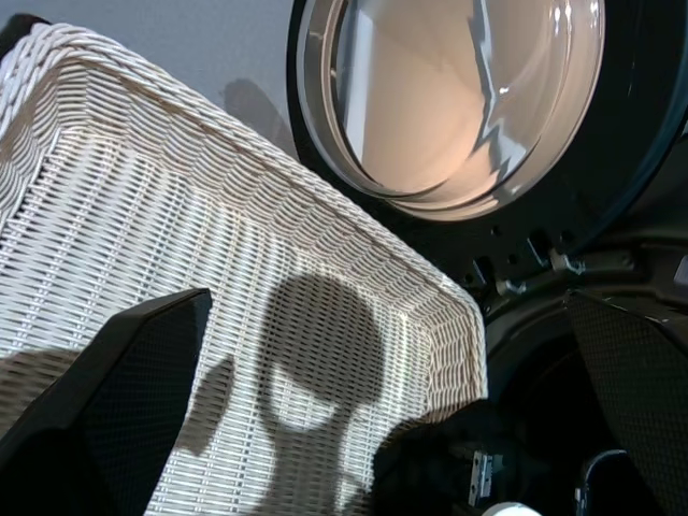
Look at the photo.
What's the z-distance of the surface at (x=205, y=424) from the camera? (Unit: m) 0.287
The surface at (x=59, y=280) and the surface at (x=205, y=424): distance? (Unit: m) 0.131
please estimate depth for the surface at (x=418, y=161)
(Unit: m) 0.400
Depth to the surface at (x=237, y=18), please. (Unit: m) 0.847
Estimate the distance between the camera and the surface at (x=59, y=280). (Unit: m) 0.247
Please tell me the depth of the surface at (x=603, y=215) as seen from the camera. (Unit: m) 0.341
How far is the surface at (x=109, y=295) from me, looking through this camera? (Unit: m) 0.264
